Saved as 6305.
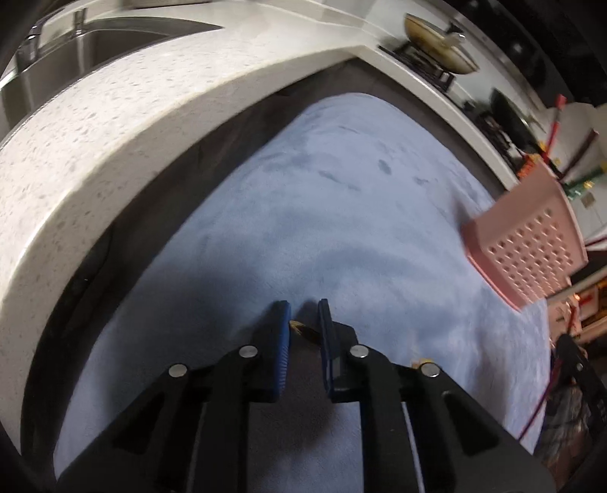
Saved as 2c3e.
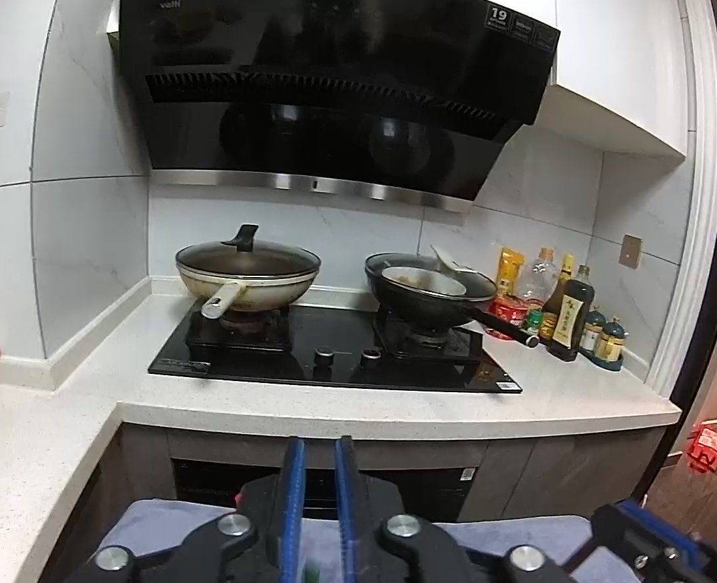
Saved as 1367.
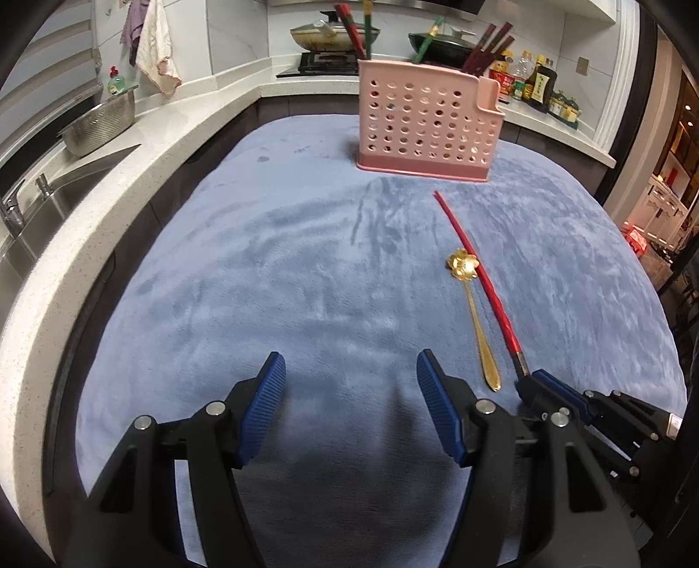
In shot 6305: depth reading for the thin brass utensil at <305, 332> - 4.5 in
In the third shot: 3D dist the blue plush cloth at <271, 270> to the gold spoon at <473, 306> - 6.4 in
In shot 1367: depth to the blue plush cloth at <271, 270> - 8.3 in
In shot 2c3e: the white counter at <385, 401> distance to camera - 27.5 in
